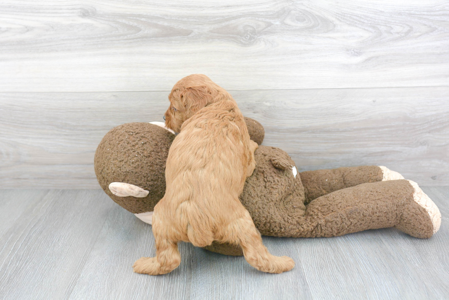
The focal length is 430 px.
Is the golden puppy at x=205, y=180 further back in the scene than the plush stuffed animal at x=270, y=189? No.
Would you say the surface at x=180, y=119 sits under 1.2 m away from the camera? Yes.
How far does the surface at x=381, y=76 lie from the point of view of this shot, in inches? 37.1 in.
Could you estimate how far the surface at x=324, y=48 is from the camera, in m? 0.926 m.
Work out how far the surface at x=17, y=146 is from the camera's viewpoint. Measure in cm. 102.7 cm.
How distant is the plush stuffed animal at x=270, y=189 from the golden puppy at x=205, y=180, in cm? 17.2 cm.
